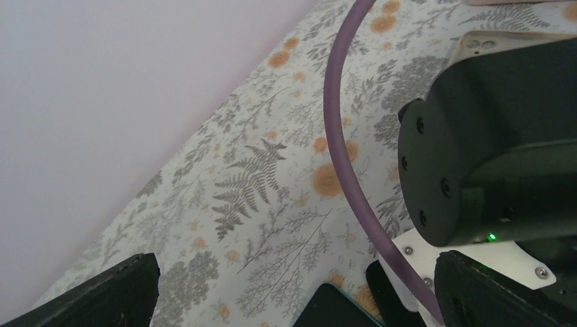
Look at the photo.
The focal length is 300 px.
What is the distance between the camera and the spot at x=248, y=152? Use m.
Around 0.440 m.
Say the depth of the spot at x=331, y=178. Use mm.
Around 367 mm.
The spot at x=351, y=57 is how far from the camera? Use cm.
Around 45.7 cm.
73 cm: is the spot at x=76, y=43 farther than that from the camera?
No.
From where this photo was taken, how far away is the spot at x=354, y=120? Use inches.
Around 15.6 in.
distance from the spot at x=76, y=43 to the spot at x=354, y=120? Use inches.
Around 14.1 in.
